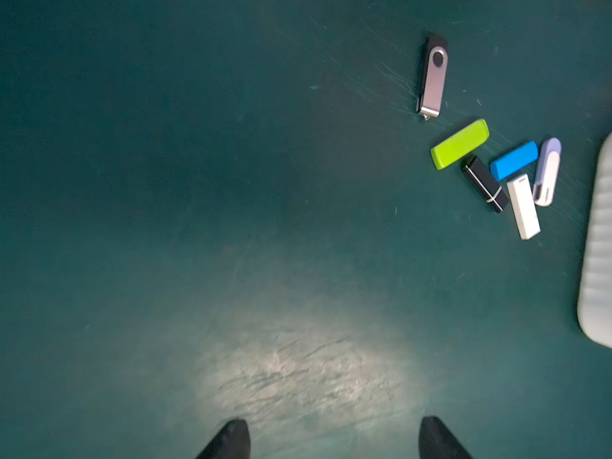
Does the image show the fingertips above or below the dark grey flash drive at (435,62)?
below
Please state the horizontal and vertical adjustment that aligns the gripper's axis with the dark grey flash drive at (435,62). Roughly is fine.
8 centimeters right; 11 centimeters up
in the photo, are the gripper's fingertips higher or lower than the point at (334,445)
higher
